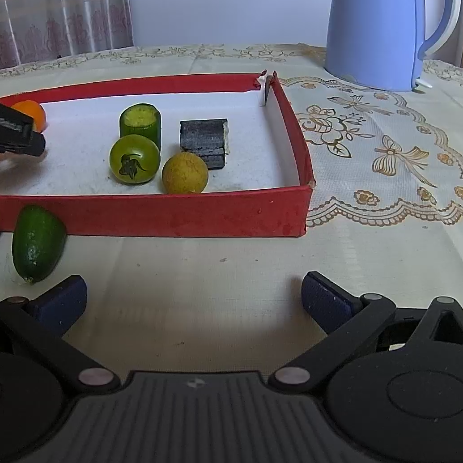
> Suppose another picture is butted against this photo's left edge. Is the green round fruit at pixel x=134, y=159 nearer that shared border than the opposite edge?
Yes
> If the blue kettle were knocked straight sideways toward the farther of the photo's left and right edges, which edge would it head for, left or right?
Left
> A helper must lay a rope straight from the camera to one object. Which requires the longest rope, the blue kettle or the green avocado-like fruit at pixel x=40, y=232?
The blue kettle
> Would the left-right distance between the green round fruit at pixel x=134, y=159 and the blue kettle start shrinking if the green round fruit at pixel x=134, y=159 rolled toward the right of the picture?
Yes
